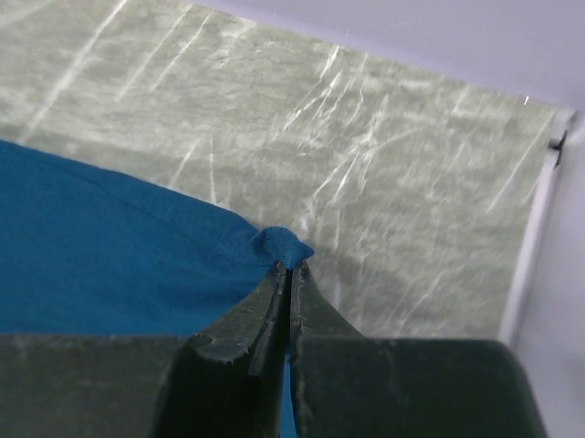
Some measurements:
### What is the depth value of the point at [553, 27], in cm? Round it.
Approximately 21 cm.

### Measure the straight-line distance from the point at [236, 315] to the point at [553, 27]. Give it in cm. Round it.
Approximately 24 cm.

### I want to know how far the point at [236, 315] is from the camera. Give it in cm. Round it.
Approximately 9 cm.

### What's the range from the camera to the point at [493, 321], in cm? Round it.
Approximately 25 cm.

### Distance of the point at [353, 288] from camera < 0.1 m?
No.

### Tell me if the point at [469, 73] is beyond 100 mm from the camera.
Yes.

